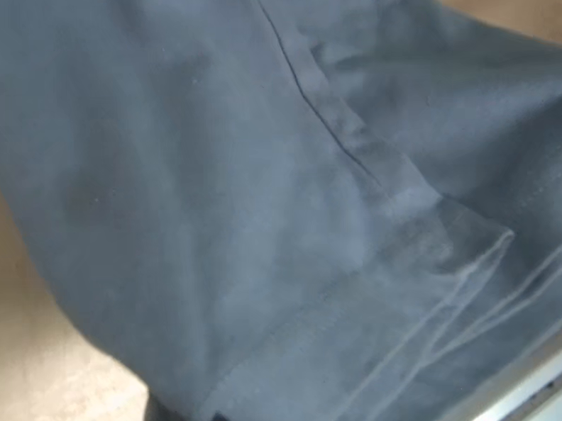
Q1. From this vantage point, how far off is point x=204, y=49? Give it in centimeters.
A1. 16.6 centimeters

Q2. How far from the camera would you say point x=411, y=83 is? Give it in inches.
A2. 7.4 inches

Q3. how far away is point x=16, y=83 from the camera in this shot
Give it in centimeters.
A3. 14.9 centimeters

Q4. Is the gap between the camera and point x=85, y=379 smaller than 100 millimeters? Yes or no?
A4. no

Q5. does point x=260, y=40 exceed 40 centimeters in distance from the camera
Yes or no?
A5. no

